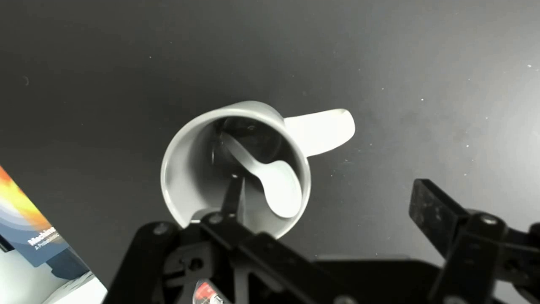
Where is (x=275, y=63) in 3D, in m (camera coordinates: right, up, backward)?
(0.004, 0.082, -0.279)

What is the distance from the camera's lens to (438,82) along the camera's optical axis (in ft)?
0.921

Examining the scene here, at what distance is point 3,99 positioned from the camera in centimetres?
29.1

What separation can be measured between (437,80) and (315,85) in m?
0.110

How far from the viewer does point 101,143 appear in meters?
0.301

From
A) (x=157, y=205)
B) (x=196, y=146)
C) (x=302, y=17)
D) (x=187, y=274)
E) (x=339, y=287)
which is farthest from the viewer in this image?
(x=157, y=205)

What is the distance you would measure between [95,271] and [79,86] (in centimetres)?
19.9

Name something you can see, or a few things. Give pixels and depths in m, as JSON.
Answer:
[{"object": "white spoon", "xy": [282, 190], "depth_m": 0.187}]

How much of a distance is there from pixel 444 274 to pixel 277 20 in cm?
24.4

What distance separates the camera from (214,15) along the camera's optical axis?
0.269m

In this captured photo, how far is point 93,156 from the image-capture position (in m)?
0.304

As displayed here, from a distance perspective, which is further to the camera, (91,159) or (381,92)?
(91,159)

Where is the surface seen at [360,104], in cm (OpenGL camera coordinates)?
(8.2, 4.6, -28.7)

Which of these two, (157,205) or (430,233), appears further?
(157,205)

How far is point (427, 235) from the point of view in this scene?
145mm

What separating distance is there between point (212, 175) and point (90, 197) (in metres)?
0.147

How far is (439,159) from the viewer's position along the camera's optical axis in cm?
30.0

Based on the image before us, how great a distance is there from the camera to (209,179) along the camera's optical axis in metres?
0.251
